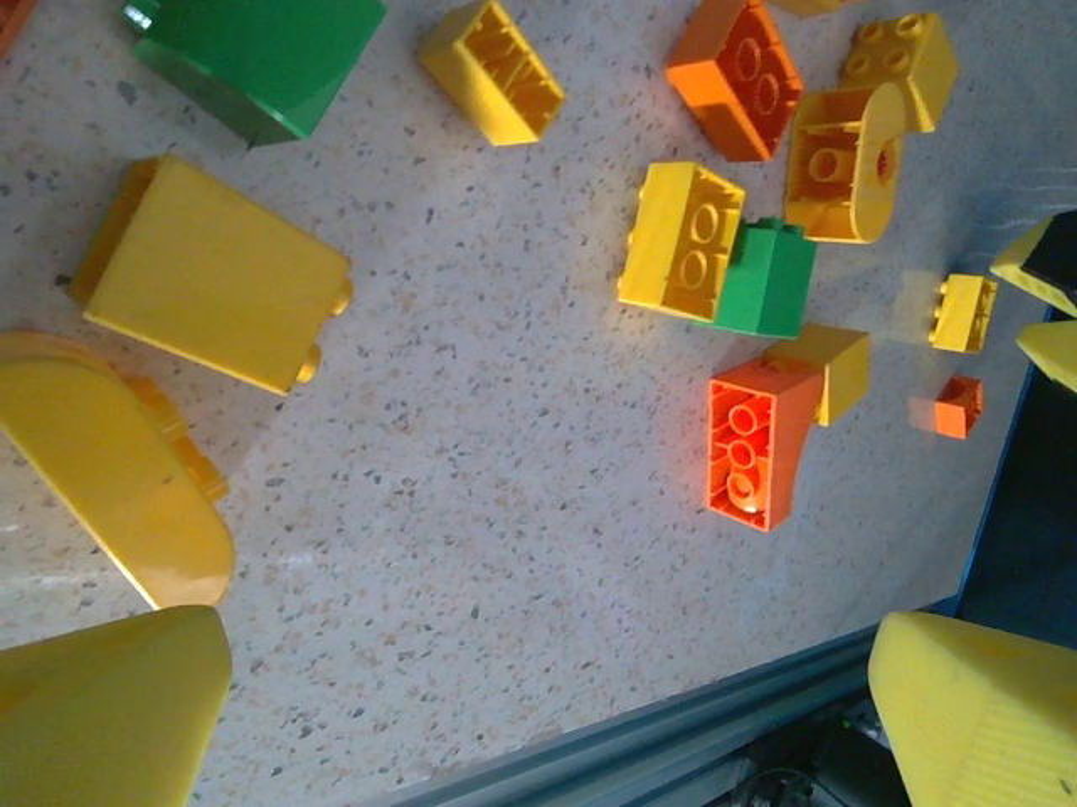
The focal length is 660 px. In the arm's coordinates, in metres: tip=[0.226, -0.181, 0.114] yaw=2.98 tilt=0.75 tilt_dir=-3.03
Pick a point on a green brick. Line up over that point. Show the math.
Green brick: at (764, 293)
Spot straight below the gripper: (279, 450)
Error right in the image ≈ 0.165 m
Error up in the image ≈ 0.029 m
Image right, in the arm's axes = (cos(yaw), sin(yaw)) = (cos(2.98), sin(2.98)) = (-0.987, 0.161)
Image up, in the arm's axes = (-sin(yaw), cos(yaw)) = (-0.161, -0.987)
Move = error right * image right + error up * image up = 0.165 * (-0.987, 0.161) + 0.029 * (-0.161, -0.987) = (-0.168, -0.002) m
New position = tip + move = (0.226, -0.181) + (-0.168, -0.002) = (0.058, -0.183) m
Length of the move = sqrt((-0.168)^2 + (-0.002)^2) = 0.168 m
Already lined up (within 0.02 m)? 0.168 >= 0.02, so no
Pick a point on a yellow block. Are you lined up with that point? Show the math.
Yellow block: at (192, 269)
Spot straight below the gripper: (279, 450)
Error right in the image ≈ -0.022 m
Error up in the image ≈ 0.049 m
Image right, in the arm's axes = (cos(yaw), sin(yaw)) = (cos(2.98), sin(2.98)) = (-0.987, 0.161)
Image up, in the arm's axes = (-sin(yaw), cos(yaw)) = (-0.161, -0.987)
Move = error right * image right + error up * image up = -0.022 * (-0.987, 0.161) + 0.049 * (-0.161, -0.987) = (0.014, -0.052) m
New position = tip + move = (0.226, -0.181) + (0.014, -0.052) = (0.240, -0.233) m
Length of the move = sqrt(0.014^2 + (-0.052)^2) = 0.054 m
Lined up (within 0.02 m)? 0.054 >= 0.02, so no
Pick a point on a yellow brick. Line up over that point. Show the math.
Yellow brick: at (682, 239)
Spot straight below the gripper: (279, 450)
Error right in the image ≈ 0.130 m
Error up in the image ≈ 0.049 m
Image right, in the arm's axes = (cos(yaw), sin(yaw)) = (cos(2.98), sin(2.98)) = (-0.987, 0.161)
Image up, in the arm's axes = (-sin(yaw), cos(yaw)) = (-0.161, -0.987)
Move = error right * image right + error up * image up = 0.130 * (-0.987, 0.161) + 0.049 * (-0.161, -0.987) = (-0.136, -0.027) m
New position = tip + move = (0.226, -0.181) + (-0.136, -0.027) = (0.090, -0.208) m
Length of the move = sqrt((-0.136)^2 + (-0.027)^2) = 0.139 m
Already lined up (within 0.02 m)? 0.139 >= 0.02, so no
